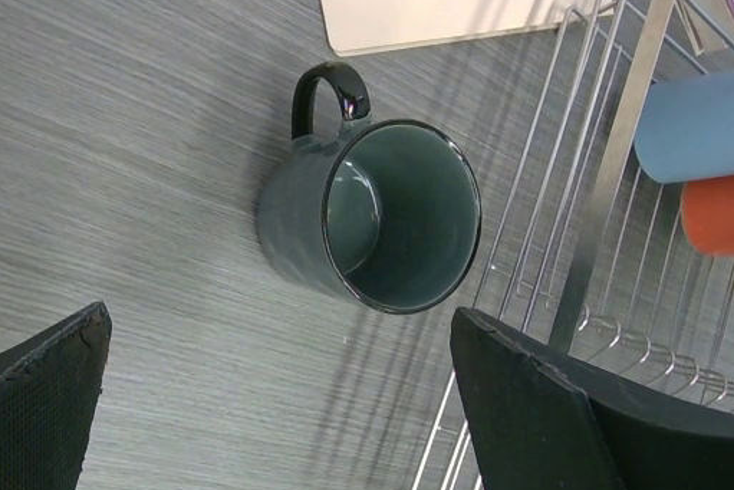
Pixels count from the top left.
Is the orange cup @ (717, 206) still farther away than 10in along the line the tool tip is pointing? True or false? false
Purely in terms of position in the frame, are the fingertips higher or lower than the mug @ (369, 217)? lower
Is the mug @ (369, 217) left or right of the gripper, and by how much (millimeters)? right by 48mm
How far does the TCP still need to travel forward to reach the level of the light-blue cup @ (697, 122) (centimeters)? 22.4cm
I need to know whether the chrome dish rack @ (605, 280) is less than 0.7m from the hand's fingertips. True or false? true
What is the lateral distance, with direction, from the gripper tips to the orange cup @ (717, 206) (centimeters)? right by 32.3cm
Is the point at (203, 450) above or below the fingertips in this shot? below
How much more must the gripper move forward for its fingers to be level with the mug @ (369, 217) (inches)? 6.0in
